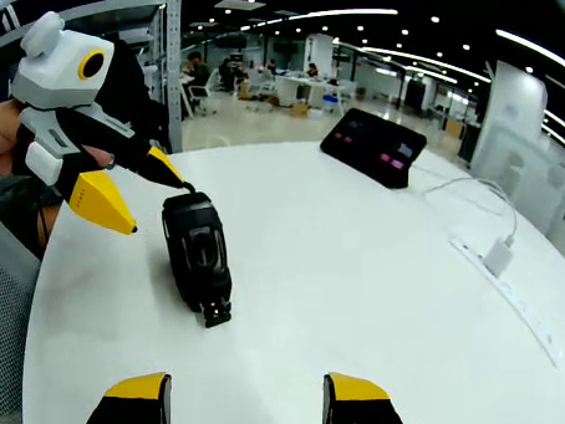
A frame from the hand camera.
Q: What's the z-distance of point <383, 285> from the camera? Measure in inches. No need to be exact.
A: Looking through the camera, point <383, 285> is about 10 in away.
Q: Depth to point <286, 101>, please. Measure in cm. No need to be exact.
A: Measured from the camera, point <286, 101> is 437 cm away.
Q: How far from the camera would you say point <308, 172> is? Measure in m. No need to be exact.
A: The z-distance from the camera to point <308, 172> is 0.51 m.
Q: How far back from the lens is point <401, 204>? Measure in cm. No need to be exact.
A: The estimated depth of point <401, 204> from the camera is 44 cm.
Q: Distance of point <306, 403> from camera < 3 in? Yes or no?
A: No.
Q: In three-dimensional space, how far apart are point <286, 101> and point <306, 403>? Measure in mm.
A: The 3D distance between point <286, 101> and point <306, 403> comes to 4711 mm.
